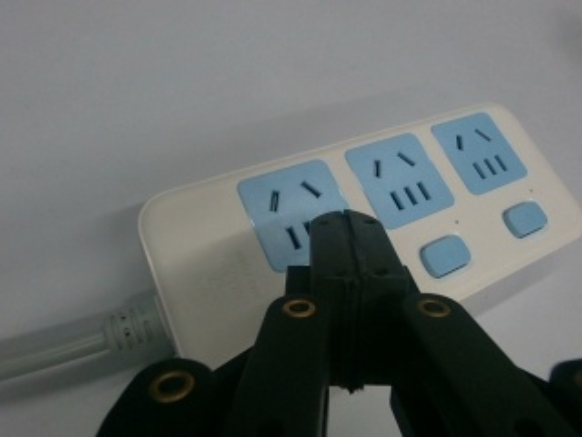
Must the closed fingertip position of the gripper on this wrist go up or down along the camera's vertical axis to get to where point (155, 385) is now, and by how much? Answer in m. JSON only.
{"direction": "down", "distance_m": 0.016}

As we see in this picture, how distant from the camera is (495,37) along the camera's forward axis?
0.245 meters

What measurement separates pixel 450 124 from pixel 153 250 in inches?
4.99

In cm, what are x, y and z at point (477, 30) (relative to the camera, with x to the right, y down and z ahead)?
(11.8, -11.9, 24.3)

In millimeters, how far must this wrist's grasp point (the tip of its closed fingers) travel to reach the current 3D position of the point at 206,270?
41

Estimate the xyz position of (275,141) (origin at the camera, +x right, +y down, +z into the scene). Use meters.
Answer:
(-0.007, -0.035, 0.182)

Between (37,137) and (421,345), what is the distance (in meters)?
0.166

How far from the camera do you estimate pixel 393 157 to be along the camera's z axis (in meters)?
0.151

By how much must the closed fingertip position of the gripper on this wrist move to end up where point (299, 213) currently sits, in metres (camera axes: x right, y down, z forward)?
(-0.011, -0.009, 0.020)

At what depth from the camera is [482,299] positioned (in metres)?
0.167

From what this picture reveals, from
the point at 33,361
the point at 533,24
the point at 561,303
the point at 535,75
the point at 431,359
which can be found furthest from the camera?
the point at 533,24

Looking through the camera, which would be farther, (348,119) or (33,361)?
(348,119)

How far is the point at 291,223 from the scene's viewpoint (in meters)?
0.131

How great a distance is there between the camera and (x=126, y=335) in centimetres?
13.3

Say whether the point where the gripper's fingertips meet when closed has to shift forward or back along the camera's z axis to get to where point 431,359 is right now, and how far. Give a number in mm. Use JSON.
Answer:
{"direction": "back", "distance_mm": 54}

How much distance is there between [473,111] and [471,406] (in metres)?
0.152

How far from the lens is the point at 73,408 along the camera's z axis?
0.417ft

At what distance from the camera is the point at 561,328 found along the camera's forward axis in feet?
0.557

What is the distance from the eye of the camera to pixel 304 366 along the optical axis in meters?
0.057

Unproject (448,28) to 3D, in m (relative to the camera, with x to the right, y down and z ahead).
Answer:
(0.097, -0.117, 0.238)

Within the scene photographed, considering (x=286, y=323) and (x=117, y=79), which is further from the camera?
(x=117, y=79)

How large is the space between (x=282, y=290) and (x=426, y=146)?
3.30 inches

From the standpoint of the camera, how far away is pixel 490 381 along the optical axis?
0.053m

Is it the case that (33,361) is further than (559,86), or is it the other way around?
(559,86)

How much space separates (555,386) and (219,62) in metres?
0.186

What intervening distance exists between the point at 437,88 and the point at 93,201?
0.181 meters

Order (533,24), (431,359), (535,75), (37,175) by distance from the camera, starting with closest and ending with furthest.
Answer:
(431,359) → (37,175) → (535,75) → (533,24)
